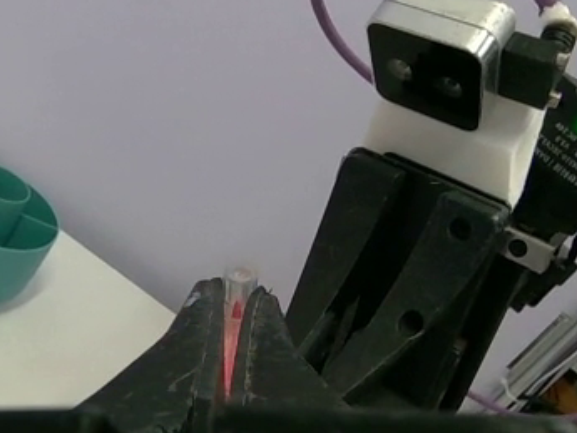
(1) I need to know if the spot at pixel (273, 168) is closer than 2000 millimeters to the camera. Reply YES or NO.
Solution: YES.
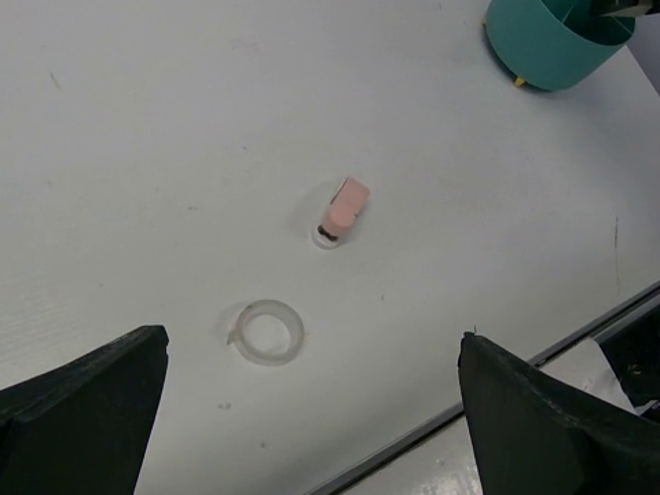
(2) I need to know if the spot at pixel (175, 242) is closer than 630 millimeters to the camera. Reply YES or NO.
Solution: YES.
